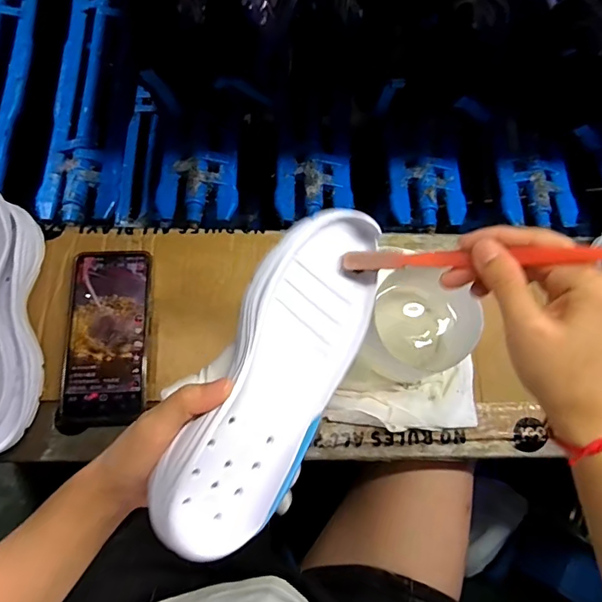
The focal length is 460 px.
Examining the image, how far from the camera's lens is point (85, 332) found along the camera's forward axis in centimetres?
43.8

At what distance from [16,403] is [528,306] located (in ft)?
1.397

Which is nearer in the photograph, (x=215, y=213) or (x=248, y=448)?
(x=248, y=448)

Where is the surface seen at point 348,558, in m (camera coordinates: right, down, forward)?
(0.051, 0.275, 0.488)

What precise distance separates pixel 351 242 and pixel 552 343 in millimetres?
144

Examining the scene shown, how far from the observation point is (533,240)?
25.8 cm

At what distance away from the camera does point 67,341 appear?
442mm

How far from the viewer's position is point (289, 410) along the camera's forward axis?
30.9cm

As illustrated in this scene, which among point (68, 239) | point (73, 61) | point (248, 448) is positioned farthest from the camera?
point (73, 61)

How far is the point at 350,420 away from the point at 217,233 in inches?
9.24

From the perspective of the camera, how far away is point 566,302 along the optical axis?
9.57 inches

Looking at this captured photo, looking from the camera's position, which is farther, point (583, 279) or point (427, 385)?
point (427, 385)

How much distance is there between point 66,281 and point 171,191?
0.526 feet

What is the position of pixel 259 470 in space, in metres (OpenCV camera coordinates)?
(-0.027, 0.112, 0.302)

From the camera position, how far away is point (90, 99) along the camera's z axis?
1.889ft

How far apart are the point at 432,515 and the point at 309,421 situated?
0.793ft

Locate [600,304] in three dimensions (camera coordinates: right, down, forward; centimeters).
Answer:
(15.2, 0.2, 23.2)

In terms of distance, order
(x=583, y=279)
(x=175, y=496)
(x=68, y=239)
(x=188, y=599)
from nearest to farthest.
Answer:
(x=583, y=279) → (x=175, y=496) → (x=188, y=599) → (x=68, y=239)

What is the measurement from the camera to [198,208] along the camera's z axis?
0.538 metres

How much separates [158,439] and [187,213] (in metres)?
0.325

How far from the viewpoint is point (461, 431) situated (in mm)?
440

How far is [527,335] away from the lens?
0.802ft

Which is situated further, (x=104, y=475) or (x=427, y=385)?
(x=427, y=385)
